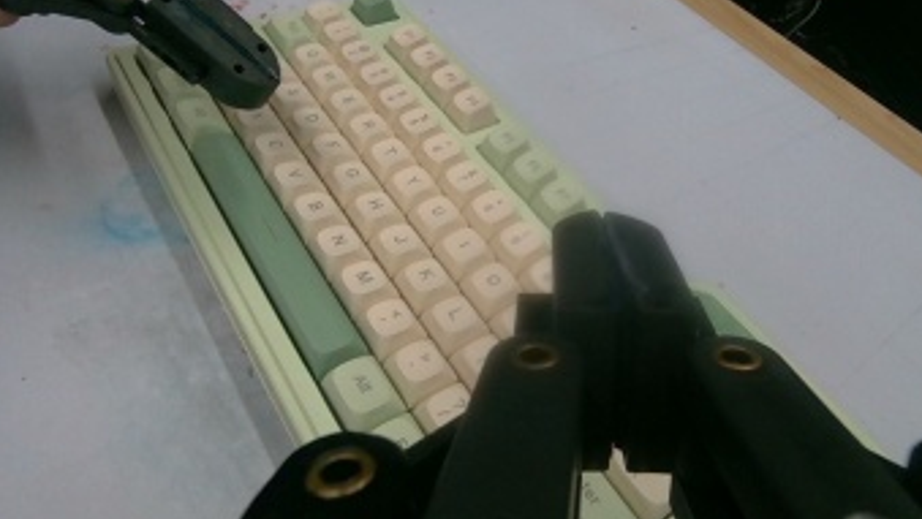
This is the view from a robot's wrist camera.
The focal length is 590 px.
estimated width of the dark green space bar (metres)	0.02
